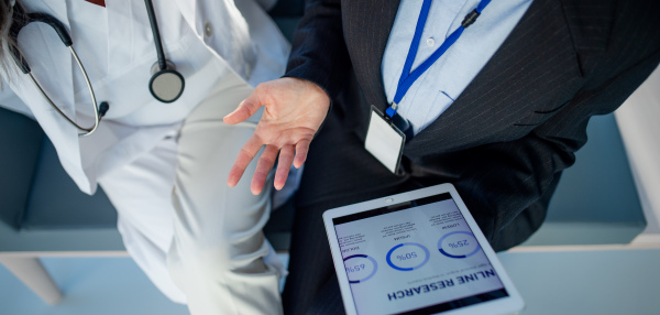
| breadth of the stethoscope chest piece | 4.4cm |
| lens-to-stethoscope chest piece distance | 61.1cm |
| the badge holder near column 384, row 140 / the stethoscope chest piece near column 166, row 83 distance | 27.4cm |
